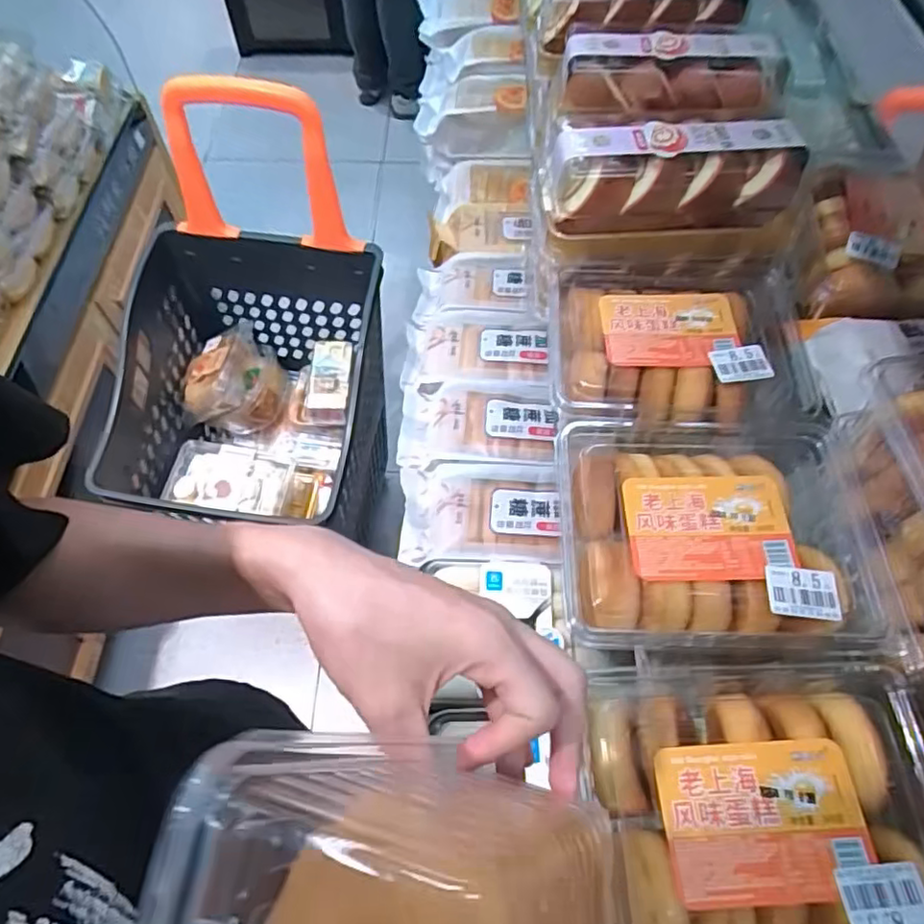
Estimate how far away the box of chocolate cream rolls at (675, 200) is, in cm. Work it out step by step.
Endpoints: (542, 195), (799, 187)
Actual size: about 20.1 cm
Apparent size = sqrt((799 - 542)^2 + (195 - 187)^2) = 257 px
Focal length: about 620 px
Depth = focal length * actual size / apparent size = 620 * 20.1 / 257 = 48.5 cm
